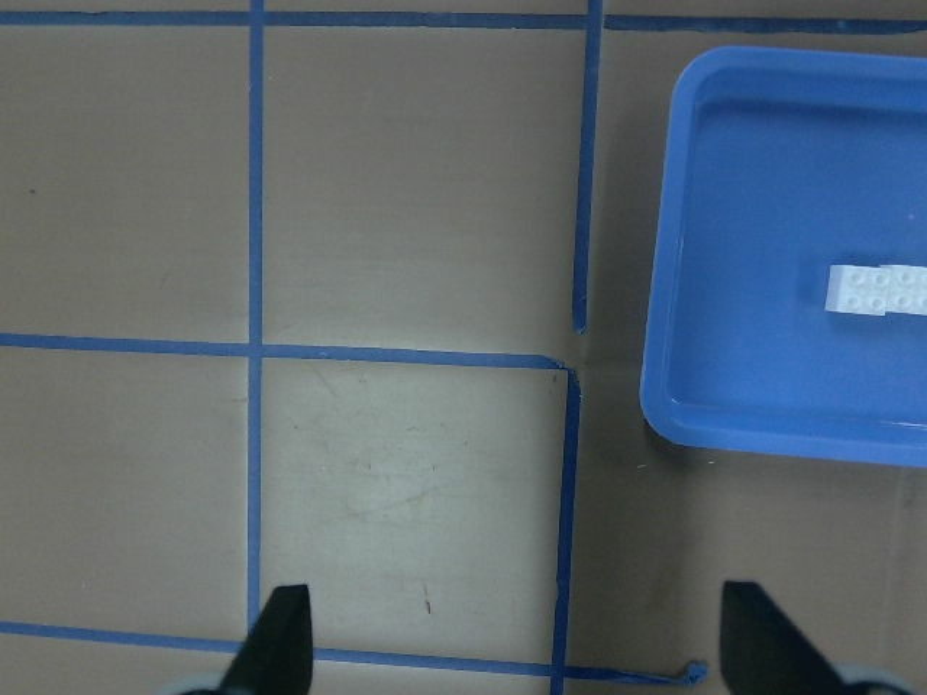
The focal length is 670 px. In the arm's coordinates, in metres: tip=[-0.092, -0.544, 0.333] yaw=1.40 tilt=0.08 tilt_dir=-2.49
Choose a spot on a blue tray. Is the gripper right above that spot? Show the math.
Blue tray: at (797, 173)
Going straight down, the gripper lands at: (515, 400)
Gap right in the picture ≈ 0.200 m
Gap up in the picture ≈ 0.159 m
Picture right, in the arm's axes = (cos(yaw), sin(yaw)) = (cos(1.40), sin(1.40)) = (0.170, 0.985)
Picture up, in the arm's axes = (-sin(yaw), cos(yaw)) = (-0.985, 0.170)
Move = gap right * picture right + gap up * picture up = 0.200 * (0.170, 0.985) + 0.159 * (-0.985, 0.170) = (-0.123, 0.224) m
New position = tip + move = (-0.092, -0.544) + (-0.123, 0.224) = (-0.215, -0.320) m
Length of the move = sqrt((-0.123)^2 + 0.224^2) = 0.256 m
Lined up (within 0.02 m)? 0.256 >= 0.02, so no
